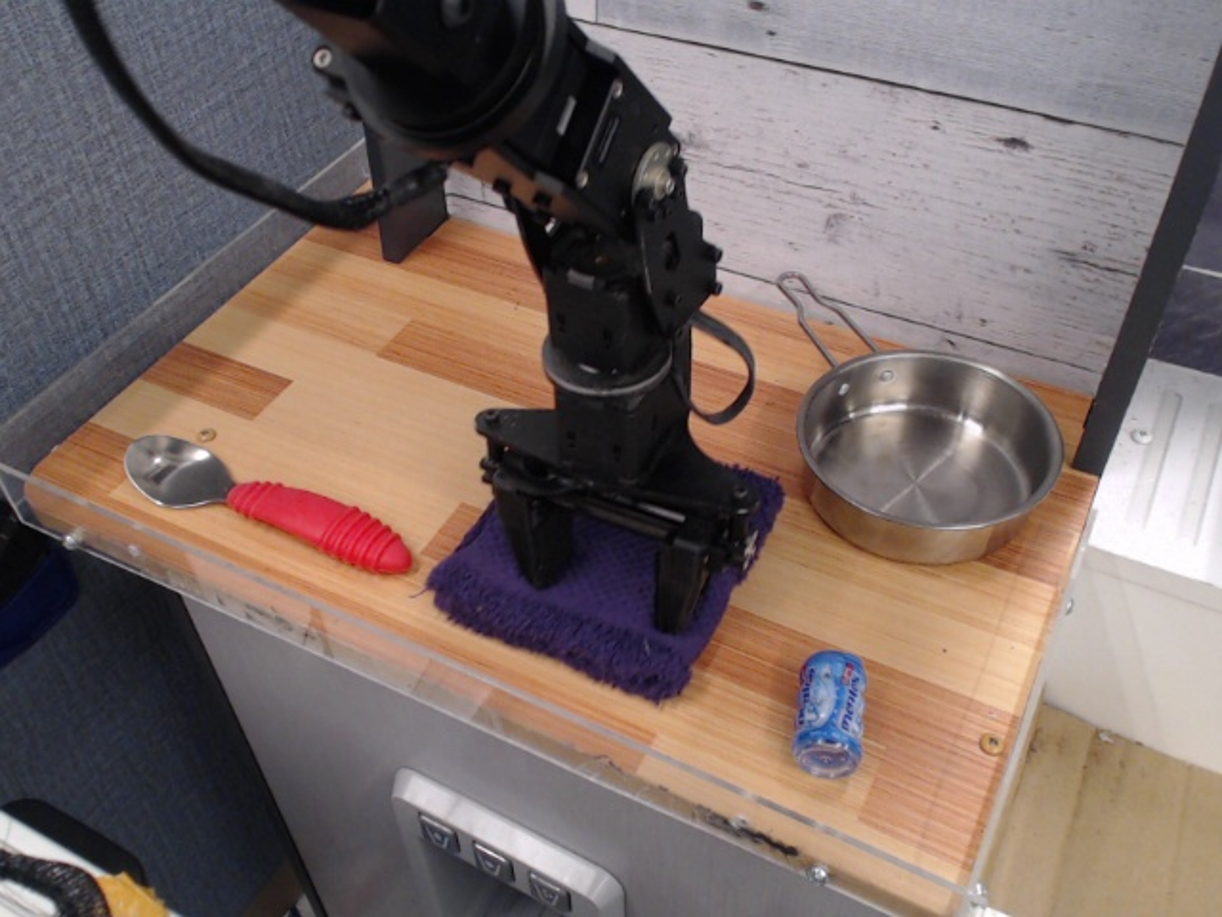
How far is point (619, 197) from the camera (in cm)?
28.5
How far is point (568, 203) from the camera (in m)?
0.28
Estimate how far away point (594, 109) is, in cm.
26.9
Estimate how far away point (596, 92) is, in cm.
26.9
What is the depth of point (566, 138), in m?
0.27
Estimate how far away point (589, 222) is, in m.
0.29
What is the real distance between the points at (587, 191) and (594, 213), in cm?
0.8
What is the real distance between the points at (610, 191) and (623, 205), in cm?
0.9
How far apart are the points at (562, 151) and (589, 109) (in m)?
0.01
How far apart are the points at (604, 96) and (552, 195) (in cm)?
2.6
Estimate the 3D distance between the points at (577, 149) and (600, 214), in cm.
1.9
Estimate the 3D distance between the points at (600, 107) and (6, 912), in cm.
22.6
